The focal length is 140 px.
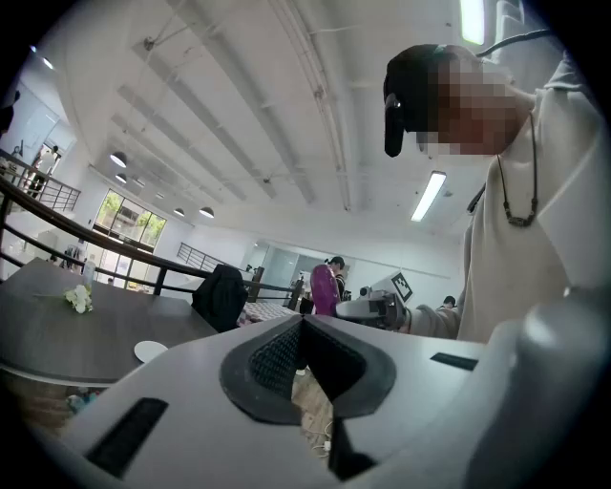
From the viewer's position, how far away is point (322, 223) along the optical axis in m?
3.947

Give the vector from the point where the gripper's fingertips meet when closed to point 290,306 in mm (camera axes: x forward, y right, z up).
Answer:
(3116, -315, -1383)

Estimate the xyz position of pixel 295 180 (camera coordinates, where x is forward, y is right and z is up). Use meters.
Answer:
(3.232, -0.196, 1.520)

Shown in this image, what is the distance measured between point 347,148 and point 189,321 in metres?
2.734

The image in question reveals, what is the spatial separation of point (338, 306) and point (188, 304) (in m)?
1.305

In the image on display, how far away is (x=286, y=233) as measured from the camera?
4295 mm

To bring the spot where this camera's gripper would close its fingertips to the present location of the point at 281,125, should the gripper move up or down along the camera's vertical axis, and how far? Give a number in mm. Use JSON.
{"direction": "up", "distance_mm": 2208}

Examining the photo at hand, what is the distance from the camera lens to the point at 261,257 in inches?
219.55

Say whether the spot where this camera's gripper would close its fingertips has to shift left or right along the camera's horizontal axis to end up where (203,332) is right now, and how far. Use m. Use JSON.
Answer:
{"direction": "left", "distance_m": 0.617}

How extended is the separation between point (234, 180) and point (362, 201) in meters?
3.751

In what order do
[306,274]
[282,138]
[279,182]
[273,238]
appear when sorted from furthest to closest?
[306,274] > [273,238] > [279,182] > [282,138]

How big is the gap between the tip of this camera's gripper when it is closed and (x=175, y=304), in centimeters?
127.1

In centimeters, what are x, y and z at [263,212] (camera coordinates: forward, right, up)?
(488.6, -143.1, 114.8)

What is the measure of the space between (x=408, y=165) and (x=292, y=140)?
2.119 meters

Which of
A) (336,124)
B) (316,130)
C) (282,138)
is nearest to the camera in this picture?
(336,124)

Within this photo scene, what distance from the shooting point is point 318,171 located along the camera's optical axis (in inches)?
116.07

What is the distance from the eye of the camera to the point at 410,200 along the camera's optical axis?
2.500 metres

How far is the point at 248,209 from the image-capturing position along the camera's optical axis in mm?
5213

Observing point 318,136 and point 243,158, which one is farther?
point 243,158

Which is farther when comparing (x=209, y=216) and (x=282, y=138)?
(x=209, y=216)

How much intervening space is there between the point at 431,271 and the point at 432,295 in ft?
1.662

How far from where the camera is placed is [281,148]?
251.8cm

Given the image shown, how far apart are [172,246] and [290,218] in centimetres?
575.4

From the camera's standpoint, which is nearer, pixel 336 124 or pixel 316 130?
pixel 336 124

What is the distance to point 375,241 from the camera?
10.523ft

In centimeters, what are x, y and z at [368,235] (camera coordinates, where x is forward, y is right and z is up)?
(332.5, 156.3, 23.6)

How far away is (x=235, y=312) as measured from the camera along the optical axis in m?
1.288
